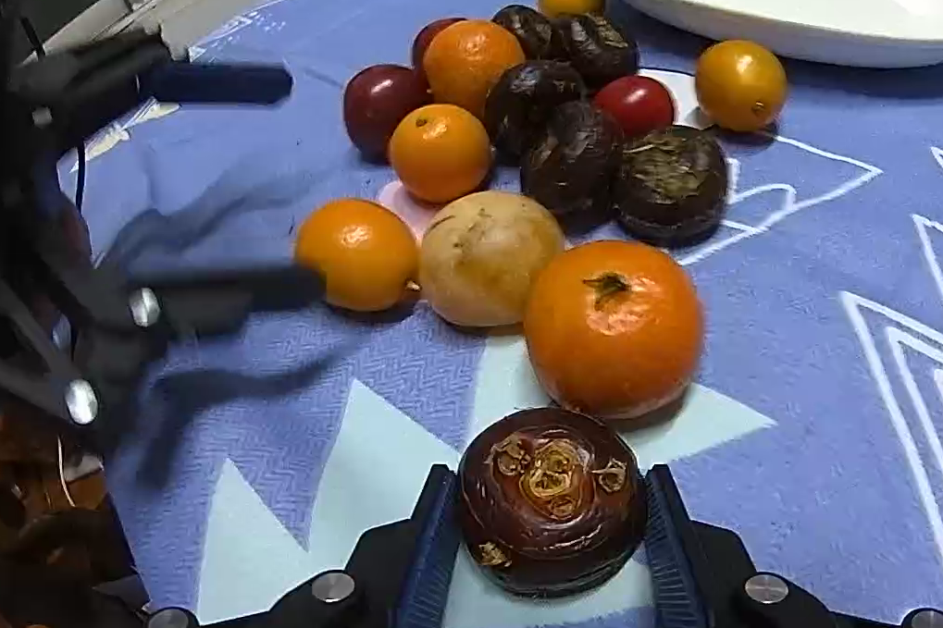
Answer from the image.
Suppose the picture is reflected across a vertical line. Would the small orange fruit at <361, 247> then sit to the left or right of the dark brown fruit at <551, 506>? -> right
Which edge should a side-to-side scan start from, right or left, if the dark brown fruit at <551, 506> is meant to come after the small orange fruit at <361, 247>? -> left
In OpenGL-style texture coordinates with v = 0 at the bottom of the image, which has the smaller v, the small orange fruit at <361, 247> or the dark brown fruit at <551, 506>? -> the dark brown fruit
Using a heat-style depth colormap where near is light and far is dark, would the small orange fruit at <361, 247> or the dark brown fruit at <551, 506> be the lighter patch? Answer the small orange fruit at <361, 247> or the dark brown fruit at <551, 506>. -> the dark brown fruit
Suppose the dark brown fruit at <551, 506> and the small orange fruit at <361, 247> were aligned directly in front of the lens, one behind the other. Which would hide the other, the dark brown fruit at <551, 506> or the small orange fruit at <361, 247>? -> the dark brown fruit
